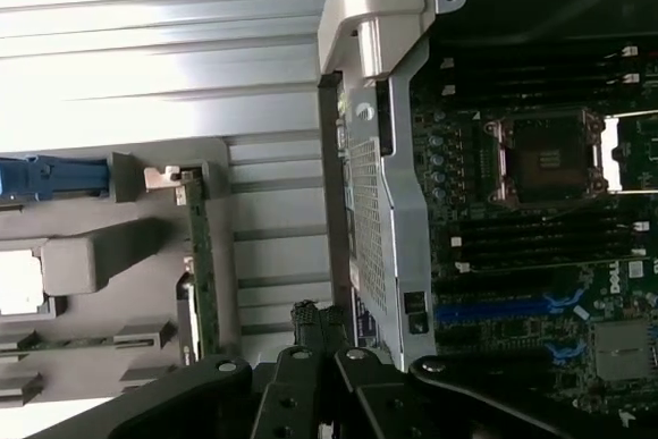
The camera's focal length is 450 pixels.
[request] What's the minimum gripper opening that fits around the CPU socket at (548,166)? [centimetres] Just the number.
[reply] 8.4
[request] Between the motherboard at (536,137) and the CPU socket at (548,166), what's the distance? [centimetres] Just the number.
[reply] 2.5
